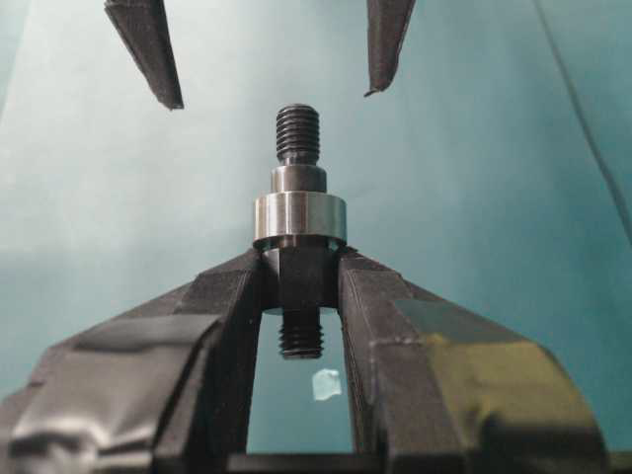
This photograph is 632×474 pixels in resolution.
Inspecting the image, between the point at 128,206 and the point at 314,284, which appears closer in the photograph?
the point at 314,284

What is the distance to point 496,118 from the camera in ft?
1.12

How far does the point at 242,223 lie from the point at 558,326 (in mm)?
156

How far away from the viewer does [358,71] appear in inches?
14.75

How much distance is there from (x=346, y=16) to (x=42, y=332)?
256mm

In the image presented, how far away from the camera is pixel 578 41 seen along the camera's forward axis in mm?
361

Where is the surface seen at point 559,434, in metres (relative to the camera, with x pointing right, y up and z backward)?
(0.023, -0.018, -0.060)

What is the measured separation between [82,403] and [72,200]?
305mm

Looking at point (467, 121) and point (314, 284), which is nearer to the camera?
point (314, 284)

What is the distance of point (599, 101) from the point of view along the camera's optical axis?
1.106 feet

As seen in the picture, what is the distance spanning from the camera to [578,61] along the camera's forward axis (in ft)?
1.16

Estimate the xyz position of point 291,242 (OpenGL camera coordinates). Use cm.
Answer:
(-0.5, 0.1, -15.3)

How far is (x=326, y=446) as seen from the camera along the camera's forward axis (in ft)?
0.87

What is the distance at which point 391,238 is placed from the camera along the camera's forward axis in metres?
0.32

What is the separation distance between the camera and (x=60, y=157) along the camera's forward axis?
36.3cm

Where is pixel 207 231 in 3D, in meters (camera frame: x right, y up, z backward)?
(-0.053, 0.007, -0.325)

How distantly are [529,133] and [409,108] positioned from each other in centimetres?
6.6

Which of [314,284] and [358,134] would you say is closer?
[314,284]

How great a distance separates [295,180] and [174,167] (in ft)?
0.69

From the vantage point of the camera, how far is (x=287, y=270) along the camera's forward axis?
0.493 feet

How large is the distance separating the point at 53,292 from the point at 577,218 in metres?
0.26
